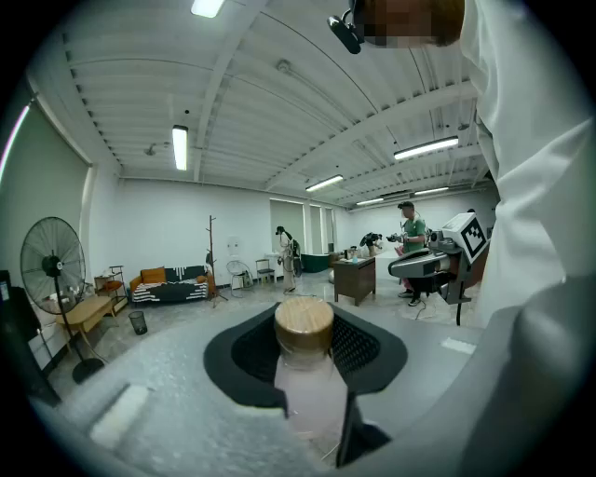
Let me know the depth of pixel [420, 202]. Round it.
187 inches
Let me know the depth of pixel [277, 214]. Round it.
181 inches
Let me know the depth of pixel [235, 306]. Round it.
91 inches
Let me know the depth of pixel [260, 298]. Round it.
107 inches
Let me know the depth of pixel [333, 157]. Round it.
108 inches
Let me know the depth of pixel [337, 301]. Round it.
92 inches
